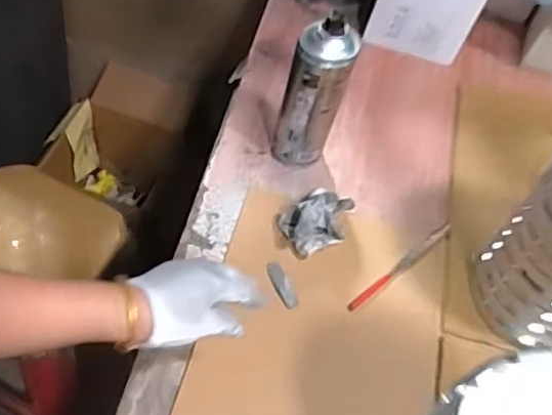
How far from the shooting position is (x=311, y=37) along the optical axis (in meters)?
0.650

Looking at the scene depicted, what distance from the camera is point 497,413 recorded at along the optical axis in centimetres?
36.8

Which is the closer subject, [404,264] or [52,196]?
[404,264]

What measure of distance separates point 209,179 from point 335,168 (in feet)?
0.501

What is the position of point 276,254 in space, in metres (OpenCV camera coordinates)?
(-0.003, 0.054, 0.675)

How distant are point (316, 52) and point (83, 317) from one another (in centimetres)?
36.8

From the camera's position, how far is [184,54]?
1232mm

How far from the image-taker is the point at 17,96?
136.3 cm

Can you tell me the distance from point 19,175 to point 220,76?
0.478m

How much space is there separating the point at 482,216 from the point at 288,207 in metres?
0.221

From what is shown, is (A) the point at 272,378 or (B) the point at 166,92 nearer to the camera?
(A) the point at 272,378

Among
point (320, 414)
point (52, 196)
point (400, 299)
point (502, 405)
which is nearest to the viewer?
point (502, 405)

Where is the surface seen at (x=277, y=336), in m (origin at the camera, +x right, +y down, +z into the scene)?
(0.000, 0.132, 0.605)

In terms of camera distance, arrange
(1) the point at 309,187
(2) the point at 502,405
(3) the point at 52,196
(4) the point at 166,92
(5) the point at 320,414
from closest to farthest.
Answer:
(2) the point at 502,405 < (5) the point at 320,414 < (1) the point at 309,187 < (3) the point at 52,196 < (4) the point at 166,92

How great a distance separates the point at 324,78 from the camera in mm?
660

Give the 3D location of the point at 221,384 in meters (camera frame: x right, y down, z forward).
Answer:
(-0.051, 0.170, 0.557)

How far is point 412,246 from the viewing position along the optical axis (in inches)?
27.87

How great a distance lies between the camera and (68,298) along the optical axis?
0.405 meters

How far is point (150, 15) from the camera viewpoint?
4.005ft

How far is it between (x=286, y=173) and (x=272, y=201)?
1.90 inches

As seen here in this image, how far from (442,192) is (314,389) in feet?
1.007

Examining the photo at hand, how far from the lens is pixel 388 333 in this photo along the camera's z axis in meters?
0.635
